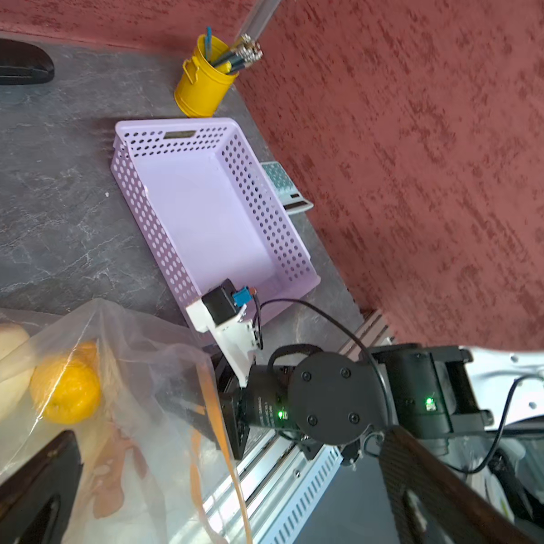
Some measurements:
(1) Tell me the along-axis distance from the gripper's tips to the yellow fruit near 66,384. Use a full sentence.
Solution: Along where the gripper points, the separation between its tips and the yellow fruit near 66,384 is 17.1 cm.
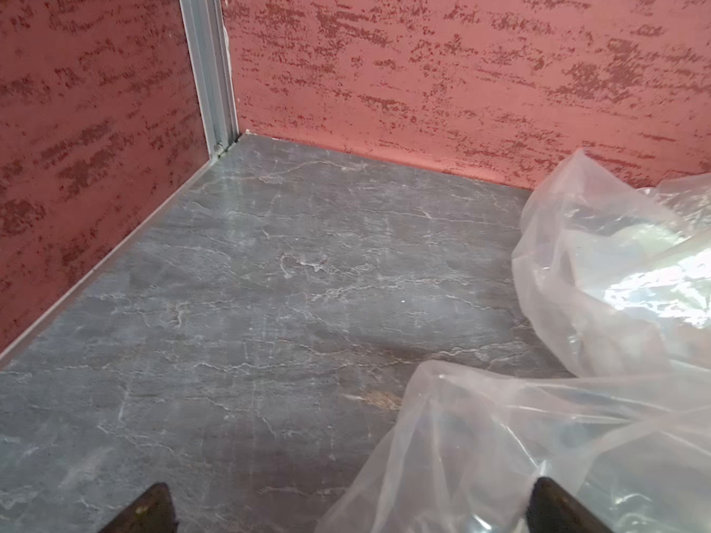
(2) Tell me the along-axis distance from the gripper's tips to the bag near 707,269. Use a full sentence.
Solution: Along where the gripper points, the separation between its tips and the bag near 707,269 is 16.9 cm.
